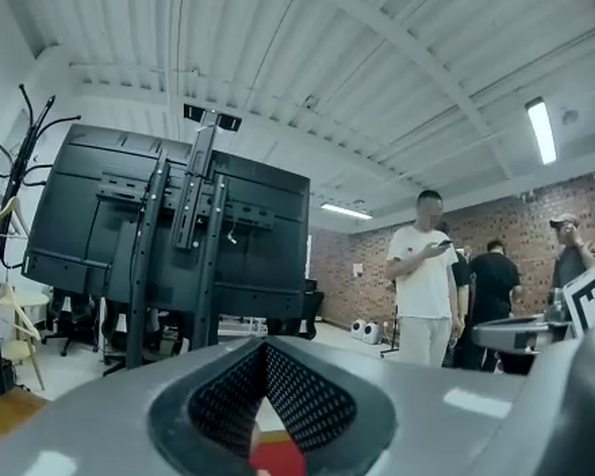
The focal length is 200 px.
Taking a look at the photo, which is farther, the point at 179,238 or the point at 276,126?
the point at 276,126

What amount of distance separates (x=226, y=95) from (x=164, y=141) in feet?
4.73

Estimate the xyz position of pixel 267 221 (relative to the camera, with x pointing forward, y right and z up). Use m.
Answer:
(0.758, -0.113, 0.064)

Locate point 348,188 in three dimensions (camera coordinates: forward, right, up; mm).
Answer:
(3624, 917, 874)

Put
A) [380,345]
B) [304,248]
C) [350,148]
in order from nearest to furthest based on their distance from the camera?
1. [304,248]
2. [350,148]
3. [380,345]

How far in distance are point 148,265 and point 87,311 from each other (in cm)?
193.4

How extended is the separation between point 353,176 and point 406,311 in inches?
92.71

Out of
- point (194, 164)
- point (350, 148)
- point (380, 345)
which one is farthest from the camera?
point (380, 345)

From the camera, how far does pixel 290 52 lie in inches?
51.40

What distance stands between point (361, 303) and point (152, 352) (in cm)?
392.0

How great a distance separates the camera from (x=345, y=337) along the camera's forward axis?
12.604 feet

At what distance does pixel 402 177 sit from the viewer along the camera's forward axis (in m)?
2.80

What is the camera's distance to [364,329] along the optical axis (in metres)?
3.72

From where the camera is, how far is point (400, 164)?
277.9 centimetres

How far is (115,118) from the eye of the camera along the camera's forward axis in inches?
66.00

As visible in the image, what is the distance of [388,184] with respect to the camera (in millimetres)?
3089

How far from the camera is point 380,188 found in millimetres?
3429

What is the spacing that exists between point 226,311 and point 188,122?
2.35m

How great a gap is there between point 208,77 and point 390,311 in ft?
14.64

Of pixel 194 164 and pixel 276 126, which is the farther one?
pixel 276 126

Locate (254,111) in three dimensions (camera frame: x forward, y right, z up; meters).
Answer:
(1.959, -0.414, 1.376)

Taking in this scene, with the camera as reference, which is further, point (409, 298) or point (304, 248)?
point (409, 298)

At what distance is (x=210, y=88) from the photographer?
5.228 ft
